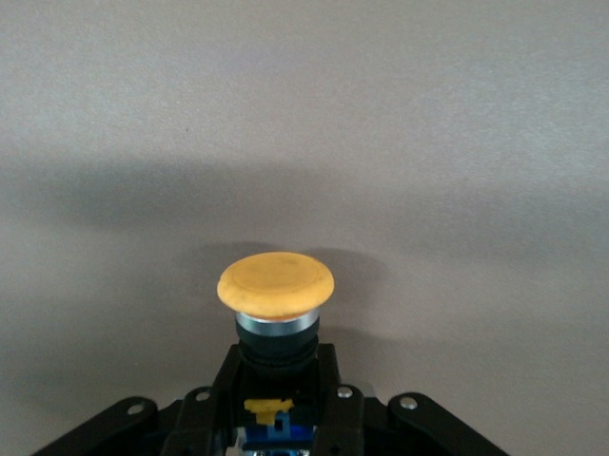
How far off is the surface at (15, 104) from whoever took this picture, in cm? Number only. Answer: 17.0
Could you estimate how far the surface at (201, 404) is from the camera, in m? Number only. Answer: 0.112
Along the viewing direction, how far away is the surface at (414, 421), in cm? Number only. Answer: 10.0
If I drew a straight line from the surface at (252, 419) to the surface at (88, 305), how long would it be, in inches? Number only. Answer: 4.5
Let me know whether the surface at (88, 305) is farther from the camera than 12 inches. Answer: no
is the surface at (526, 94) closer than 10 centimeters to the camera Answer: no
